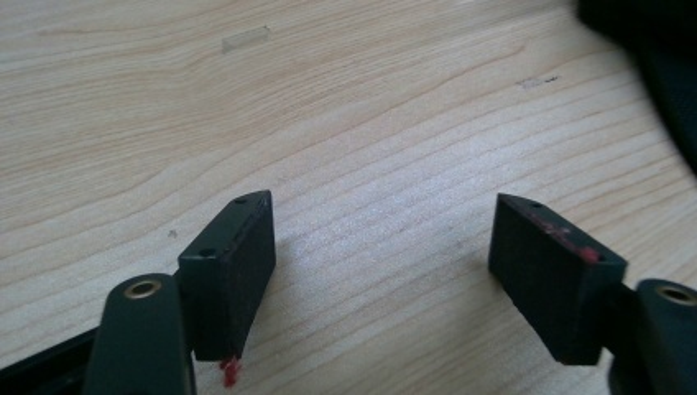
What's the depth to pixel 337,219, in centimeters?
12 cm.

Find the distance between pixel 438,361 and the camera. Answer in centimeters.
10 cm.

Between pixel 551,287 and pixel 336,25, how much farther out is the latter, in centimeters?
10 cm.

